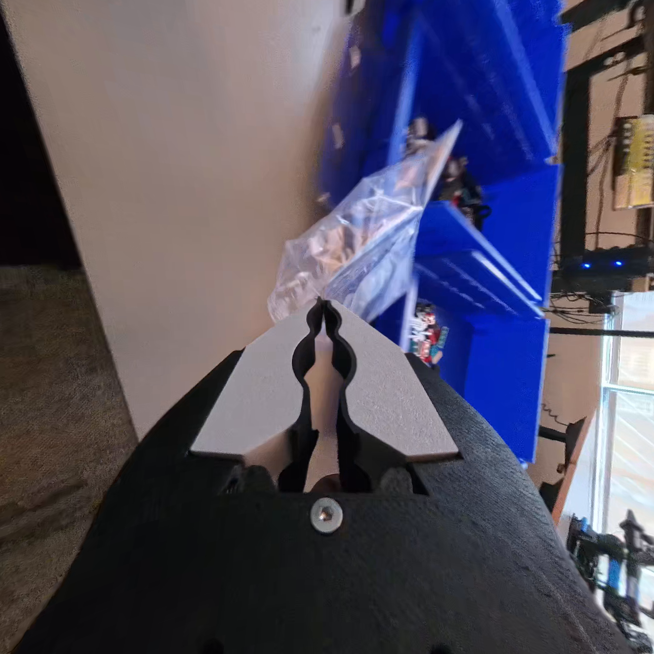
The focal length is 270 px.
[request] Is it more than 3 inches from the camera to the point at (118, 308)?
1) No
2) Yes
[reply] 2
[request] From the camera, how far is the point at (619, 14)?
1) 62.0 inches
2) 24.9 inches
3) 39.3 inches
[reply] 1
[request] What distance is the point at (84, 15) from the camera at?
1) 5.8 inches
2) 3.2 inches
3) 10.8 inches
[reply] 1
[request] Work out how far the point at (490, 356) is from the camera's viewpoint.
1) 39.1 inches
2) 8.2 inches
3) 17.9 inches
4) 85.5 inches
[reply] 3
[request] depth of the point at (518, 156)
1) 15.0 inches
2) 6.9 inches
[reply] 1
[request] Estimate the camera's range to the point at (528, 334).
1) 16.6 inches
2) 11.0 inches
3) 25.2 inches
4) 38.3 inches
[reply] 1
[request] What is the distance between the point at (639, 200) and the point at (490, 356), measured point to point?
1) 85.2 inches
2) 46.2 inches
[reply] 2
